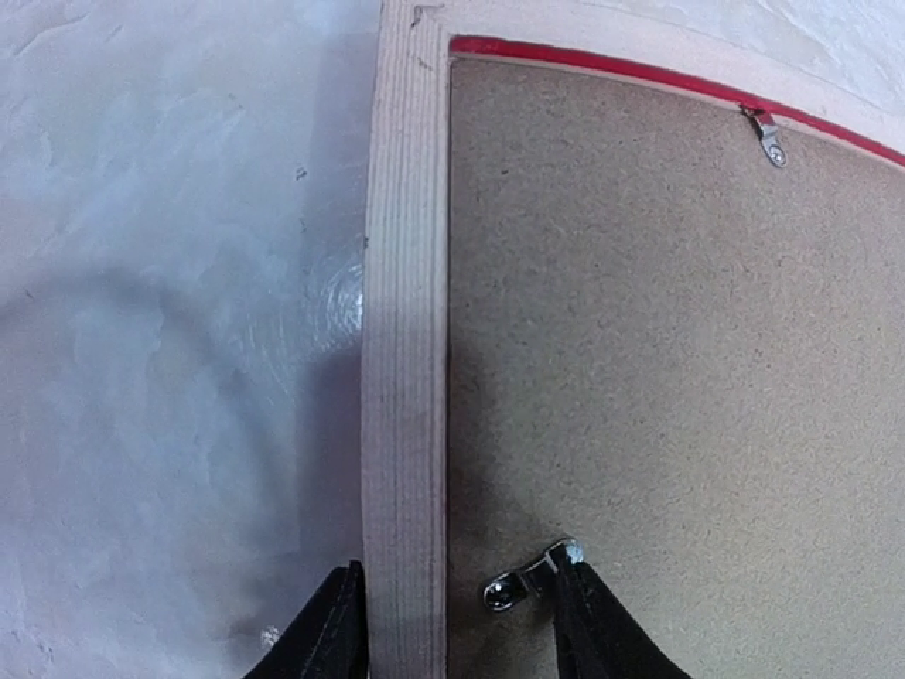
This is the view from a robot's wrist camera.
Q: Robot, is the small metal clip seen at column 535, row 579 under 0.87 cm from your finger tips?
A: no
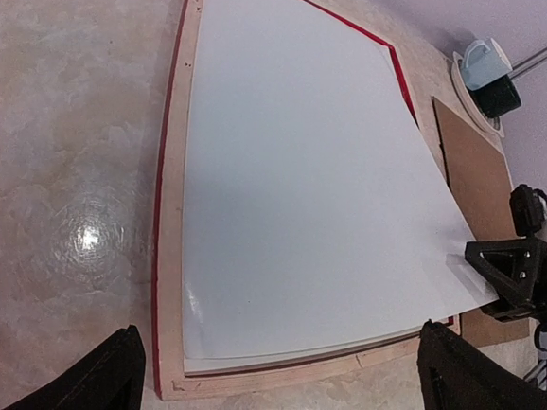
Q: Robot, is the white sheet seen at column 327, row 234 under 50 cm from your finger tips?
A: yes
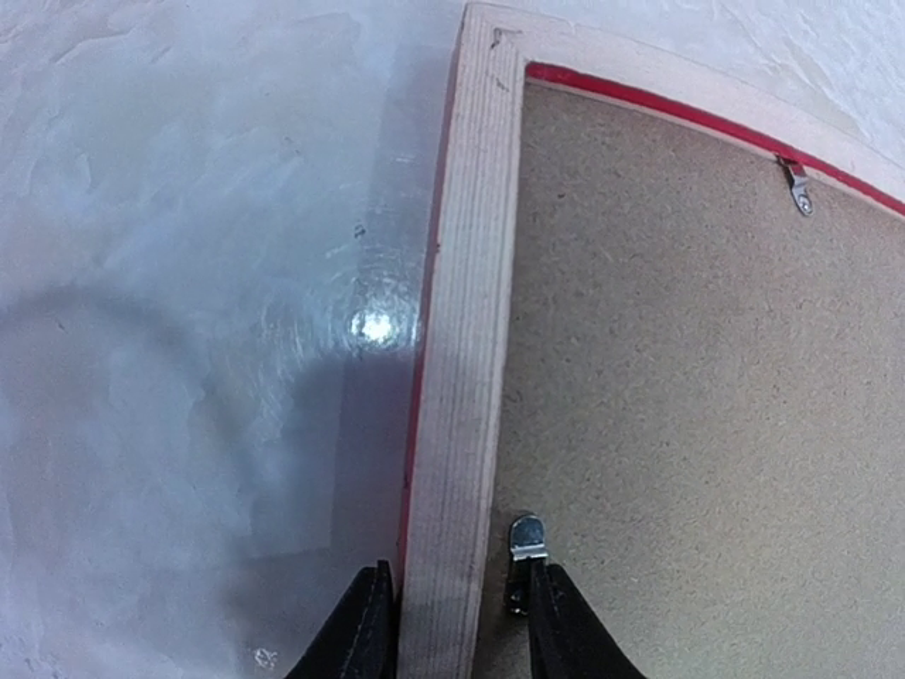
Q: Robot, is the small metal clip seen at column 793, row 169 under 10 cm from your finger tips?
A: no
